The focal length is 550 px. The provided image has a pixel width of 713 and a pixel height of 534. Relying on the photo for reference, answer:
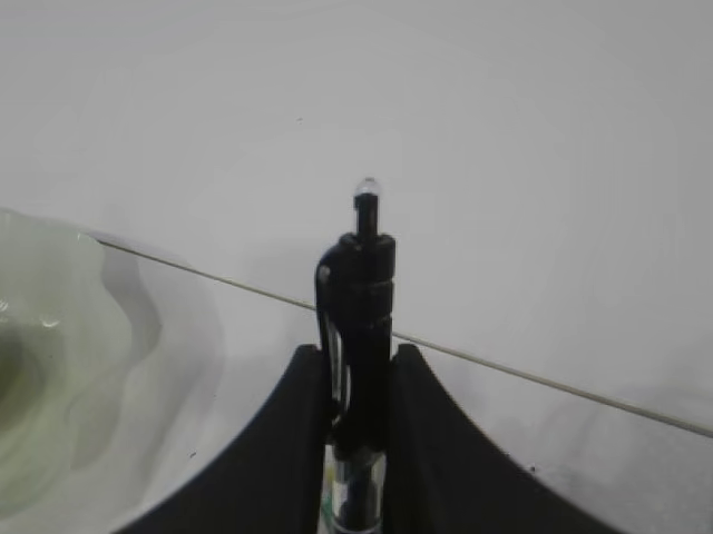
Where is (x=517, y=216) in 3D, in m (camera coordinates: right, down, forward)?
(0.118, -0.022, 0.407)

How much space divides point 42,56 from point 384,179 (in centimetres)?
38.5

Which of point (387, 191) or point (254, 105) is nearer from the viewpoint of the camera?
point (387, 191)

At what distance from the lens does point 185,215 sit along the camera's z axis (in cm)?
41.6

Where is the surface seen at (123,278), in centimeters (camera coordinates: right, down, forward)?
(-16.4, 2.3, 38.1)

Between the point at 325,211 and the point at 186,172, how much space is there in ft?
0.405

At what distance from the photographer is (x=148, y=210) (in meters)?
0.421

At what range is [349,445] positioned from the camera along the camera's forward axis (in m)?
0.112

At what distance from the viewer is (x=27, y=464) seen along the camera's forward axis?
0.302m

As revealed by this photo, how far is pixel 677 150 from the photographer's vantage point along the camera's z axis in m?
0.443

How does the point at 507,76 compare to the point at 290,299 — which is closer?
the point at 290,299

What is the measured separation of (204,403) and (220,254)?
0.366 ft

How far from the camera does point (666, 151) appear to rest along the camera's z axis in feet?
1.452

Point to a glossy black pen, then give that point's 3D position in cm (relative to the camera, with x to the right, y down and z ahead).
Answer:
(357, 324), at (0.0, 1.5, 10.4)

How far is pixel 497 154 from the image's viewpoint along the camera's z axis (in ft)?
1.471

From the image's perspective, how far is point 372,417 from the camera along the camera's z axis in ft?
0.362

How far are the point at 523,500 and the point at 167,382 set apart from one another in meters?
0.303

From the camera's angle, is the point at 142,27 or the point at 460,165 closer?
the point at 460,165
